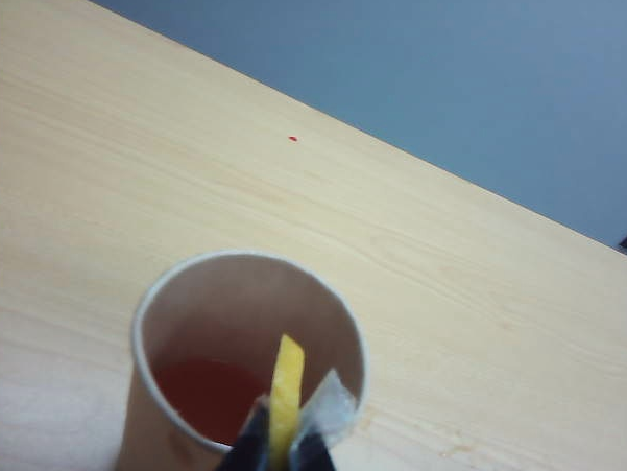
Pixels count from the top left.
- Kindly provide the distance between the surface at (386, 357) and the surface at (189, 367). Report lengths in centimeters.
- ~14.0 centimeters
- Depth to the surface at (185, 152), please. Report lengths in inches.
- ~14.1 inches
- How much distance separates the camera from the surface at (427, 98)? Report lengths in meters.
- ~1.391 meters
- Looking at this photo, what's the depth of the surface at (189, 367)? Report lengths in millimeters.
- ~195 millimeters
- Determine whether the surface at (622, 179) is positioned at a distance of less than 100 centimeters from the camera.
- No
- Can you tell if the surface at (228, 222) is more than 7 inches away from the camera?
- Yes
